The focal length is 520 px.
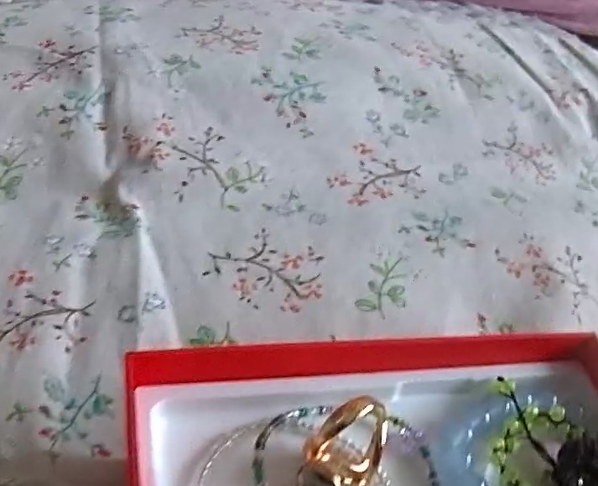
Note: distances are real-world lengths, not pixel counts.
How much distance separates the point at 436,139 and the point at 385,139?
0.122 ft

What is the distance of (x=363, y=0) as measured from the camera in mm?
569

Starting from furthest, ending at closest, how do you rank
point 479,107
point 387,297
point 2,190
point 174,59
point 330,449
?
point 479,107
point 174,59
point 2,190
point 387,297
point 330,449

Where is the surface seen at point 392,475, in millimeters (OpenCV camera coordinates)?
(30, 73, 185)

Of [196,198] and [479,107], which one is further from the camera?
[479,107]

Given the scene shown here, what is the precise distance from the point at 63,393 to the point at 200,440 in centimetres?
7.6

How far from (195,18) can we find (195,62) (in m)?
0.07

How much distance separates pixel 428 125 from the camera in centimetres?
40.4

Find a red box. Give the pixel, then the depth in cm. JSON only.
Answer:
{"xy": [394, 351], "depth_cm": 20.6}

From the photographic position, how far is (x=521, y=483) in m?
0.18

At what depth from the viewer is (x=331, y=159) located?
0.37 metres

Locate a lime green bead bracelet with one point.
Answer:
(520, 456)

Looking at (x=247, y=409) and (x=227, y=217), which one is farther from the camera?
(x=227, y=217)

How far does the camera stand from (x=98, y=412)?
0.23 metres

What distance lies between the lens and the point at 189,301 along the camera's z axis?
274mm

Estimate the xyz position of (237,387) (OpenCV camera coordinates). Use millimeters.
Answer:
(-20, 47, 196)

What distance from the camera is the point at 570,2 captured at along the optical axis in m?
0.67

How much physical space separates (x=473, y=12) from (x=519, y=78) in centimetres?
18.7

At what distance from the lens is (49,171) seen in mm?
328

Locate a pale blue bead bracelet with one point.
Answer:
(465,472)
